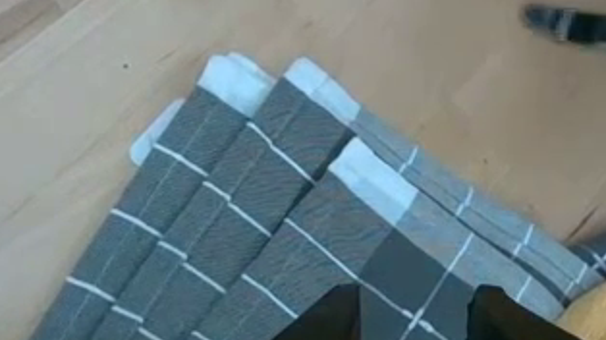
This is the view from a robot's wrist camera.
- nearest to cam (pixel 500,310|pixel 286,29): pixel 500,310
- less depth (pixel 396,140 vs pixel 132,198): pixel 132,198
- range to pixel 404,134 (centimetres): 30
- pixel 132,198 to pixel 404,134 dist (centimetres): 13
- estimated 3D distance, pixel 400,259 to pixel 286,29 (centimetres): 12
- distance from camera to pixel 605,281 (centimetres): 30
